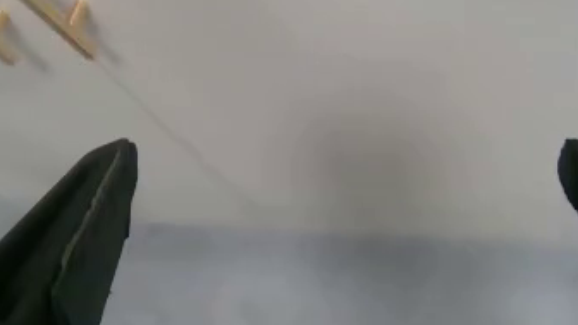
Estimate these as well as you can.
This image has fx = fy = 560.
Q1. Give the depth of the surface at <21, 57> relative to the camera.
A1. 48.1cm.

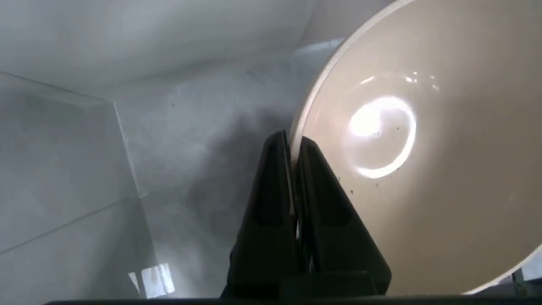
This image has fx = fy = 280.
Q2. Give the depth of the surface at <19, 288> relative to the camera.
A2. 35.2cm.

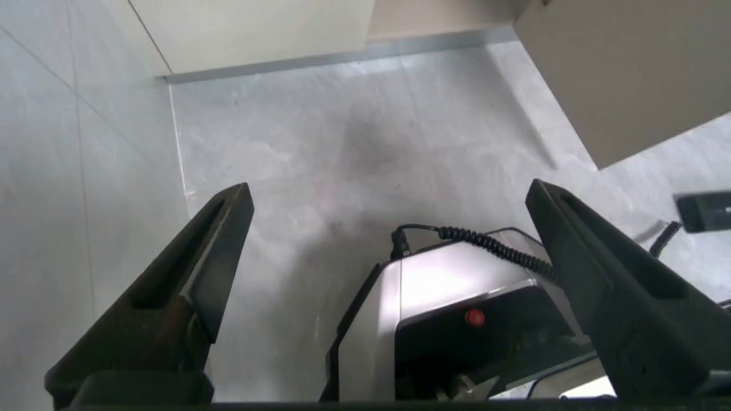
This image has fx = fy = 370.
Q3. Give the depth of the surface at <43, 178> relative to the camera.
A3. 37.1cm.

